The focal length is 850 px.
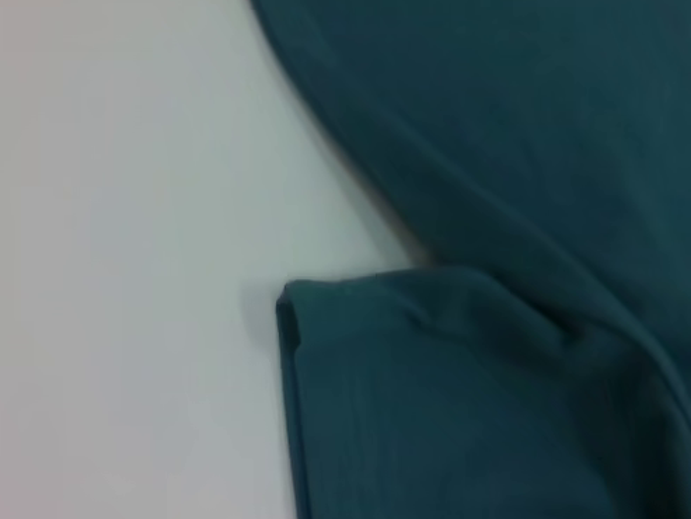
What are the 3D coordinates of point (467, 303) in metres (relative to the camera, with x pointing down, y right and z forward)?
(0.013, 0.035, 0.243)

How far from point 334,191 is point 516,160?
6.4cm

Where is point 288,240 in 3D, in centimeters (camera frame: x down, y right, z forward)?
(-0.6, -1.7, 24.8)

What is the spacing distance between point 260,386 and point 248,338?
1.4cm

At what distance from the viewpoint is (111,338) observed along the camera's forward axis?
21.8 centimetres

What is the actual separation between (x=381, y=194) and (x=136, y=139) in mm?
76

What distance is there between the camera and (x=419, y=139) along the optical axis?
0.276 meters

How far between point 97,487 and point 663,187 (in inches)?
8.09

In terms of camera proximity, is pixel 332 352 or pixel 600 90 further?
pixel 600 90

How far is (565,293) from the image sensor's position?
0.244m

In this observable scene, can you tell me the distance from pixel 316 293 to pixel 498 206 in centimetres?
7.0

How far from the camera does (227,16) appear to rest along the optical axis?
290mm

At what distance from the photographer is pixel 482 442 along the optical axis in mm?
226

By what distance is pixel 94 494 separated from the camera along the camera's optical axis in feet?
0.648

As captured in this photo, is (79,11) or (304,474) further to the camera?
(79,11)

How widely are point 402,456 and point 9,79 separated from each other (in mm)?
158

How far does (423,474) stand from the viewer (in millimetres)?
218

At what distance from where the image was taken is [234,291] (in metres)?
0.235

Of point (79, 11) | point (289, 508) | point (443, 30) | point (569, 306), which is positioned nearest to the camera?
point (289, 508)

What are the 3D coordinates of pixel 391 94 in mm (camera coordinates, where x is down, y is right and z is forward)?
(-55, 15, 285)

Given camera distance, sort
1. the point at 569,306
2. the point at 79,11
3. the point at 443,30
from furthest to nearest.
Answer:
1. the point at 443,30
2. the point at 79,11
3. the point at 569,306

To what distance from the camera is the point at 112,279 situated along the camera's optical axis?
8.94 inches
